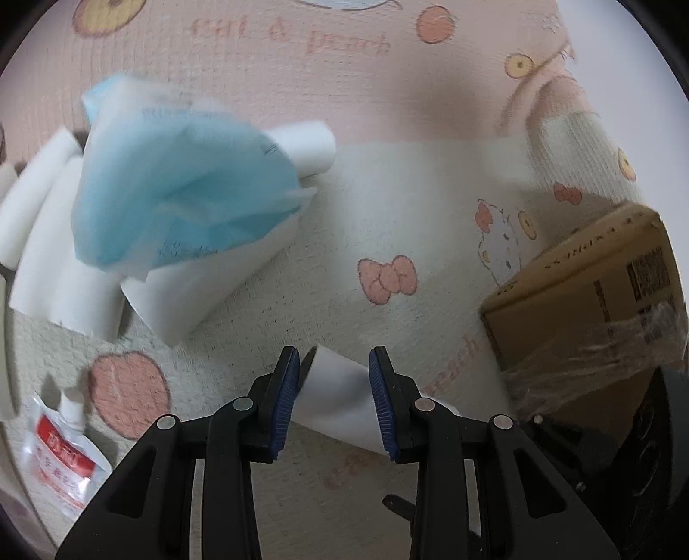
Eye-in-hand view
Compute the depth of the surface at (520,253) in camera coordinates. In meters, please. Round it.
0.29
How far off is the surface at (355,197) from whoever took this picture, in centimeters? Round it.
20
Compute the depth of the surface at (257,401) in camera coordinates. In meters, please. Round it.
0.08
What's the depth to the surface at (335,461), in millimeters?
134
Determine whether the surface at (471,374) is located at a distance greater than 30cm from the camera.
nope
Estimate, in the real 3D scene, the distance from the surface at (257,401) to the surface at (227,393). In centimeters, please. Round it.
5
